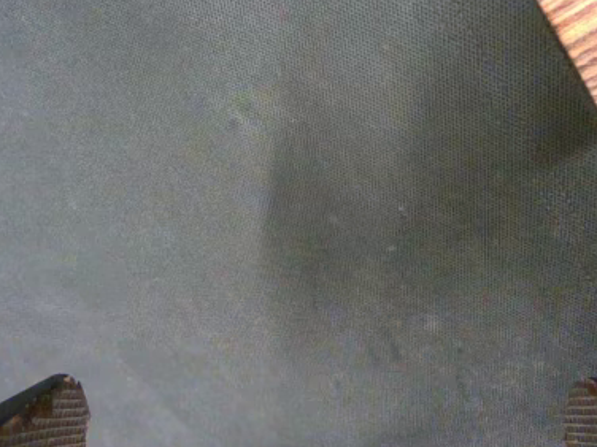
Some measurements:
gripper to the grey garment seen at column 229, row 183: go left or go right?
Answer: Left
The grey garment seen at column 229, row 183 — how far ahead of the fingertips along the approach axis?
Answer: 7.8 centimeters
